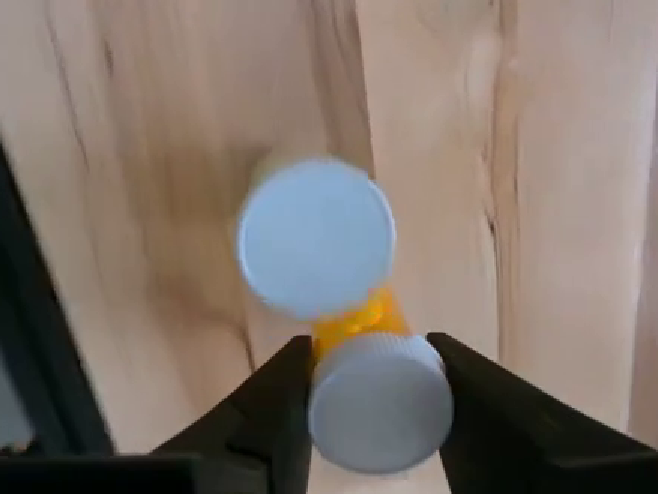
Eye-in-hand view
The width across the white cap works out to 24 millimetres.
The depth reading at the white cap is 81 millimetres.
